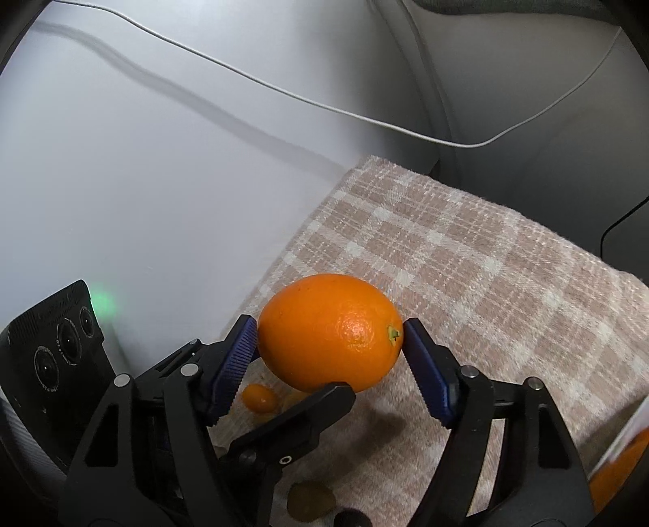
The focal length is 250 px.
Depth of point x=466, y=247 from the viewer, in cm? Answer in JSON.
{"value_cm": 15.2}

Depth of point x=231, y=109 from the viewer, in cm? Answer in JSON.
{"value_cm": 16.5}

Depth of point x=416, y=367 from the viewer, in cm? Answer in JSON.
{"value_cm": 8.8}

